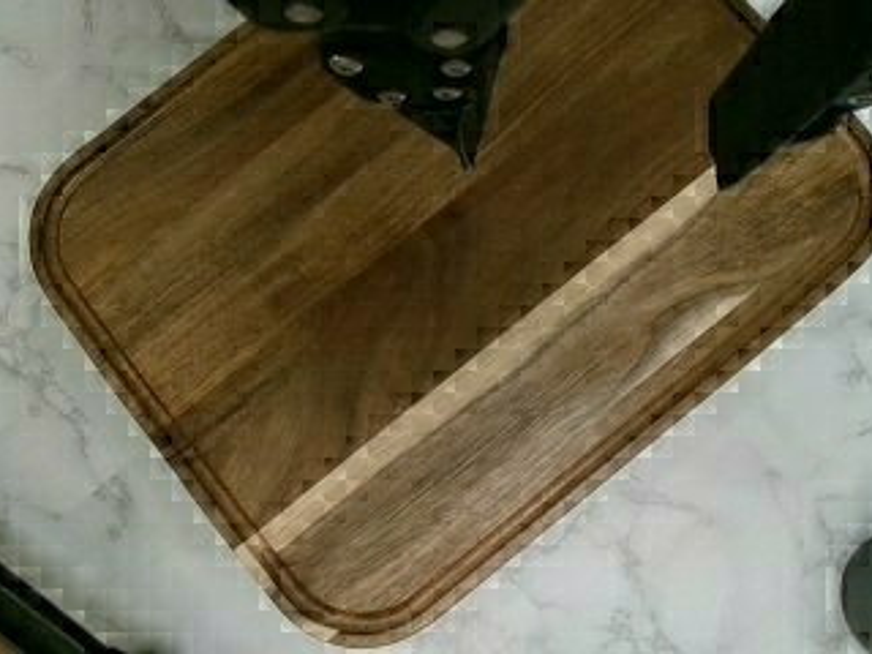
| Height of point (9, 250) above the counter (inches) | 0.0 |
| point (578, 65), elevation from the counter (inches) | 0.6 |
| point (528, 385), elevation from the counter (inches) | 0.6 |
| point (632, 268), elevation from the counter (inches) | 0.6 |
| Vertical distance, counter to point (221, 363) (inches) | 0.6 |
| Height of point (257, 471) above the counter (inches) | 0.6 |
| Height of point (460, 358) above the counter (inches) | 0.6 |
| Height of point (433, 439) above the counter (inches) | 0.6 |
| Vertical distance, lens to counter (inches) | 17.7 |
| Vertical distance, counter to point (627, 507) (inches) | 0.0 |
